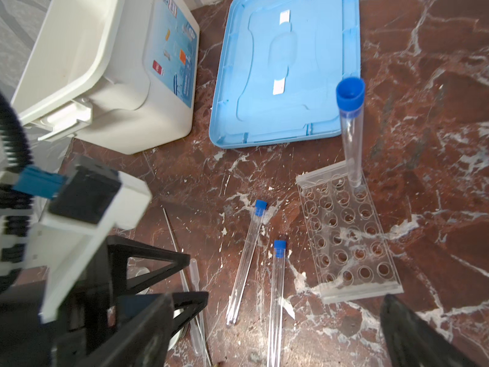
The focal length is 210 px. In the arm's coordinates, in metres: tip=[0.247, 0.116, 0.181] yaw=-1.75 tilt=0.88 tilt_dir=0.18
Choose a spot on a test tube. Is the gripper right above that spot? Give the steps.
Test tube: pixel (235, 297)
Going straight down, the gripper lands at: (328, 277)
Offset right in the picture ≈ -0.127 m
Offset up in the picture ≈ -0.025 m
Picture right, in the arm's axes = (cos(yaw), sin(yaw)) = (cos(-1.75), sin(-1.75)) = (-0.178, -0.984)
Picture up, in the arm's axes = (-sin(yaw), cos(yaw)) = (0.984, -0.178)
Move = offset right · picture right + offset up · picture up = -0.127 · (-0.178, -0.984) + (-0.025) · (0.984, -0.178) = (-0.002, 0.129) m
Target = tip + move = (0.247, 0.116) + (-0.002, 0.129) = (0.245, 0.245) m
Distance to move = √((-0.002)² + 0.129²) = 0.129 m
Lined up (within 0.02 m)? 0.129 ≥ 0.02, so no
